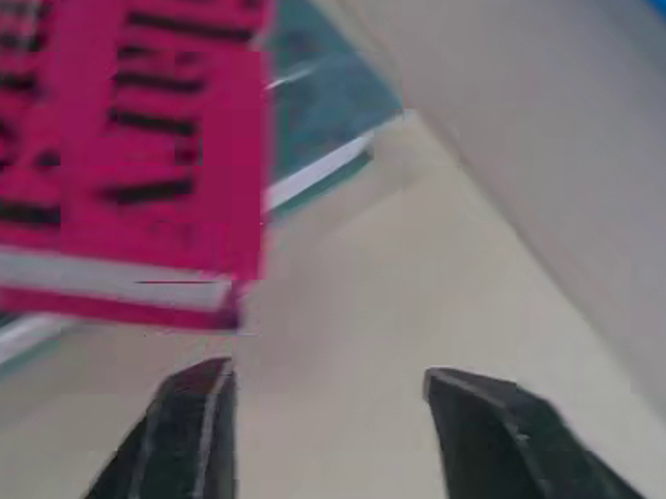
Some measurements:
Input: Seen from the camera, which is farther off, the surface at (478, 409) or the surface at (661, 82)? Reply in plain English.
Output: the surface at (661, 82)
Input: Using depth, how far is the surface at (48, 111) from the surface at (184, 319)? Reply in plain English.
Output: approx 0.06 m
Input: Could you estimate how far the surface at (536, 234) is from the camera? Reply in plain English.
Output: Depth: 0.29 m.
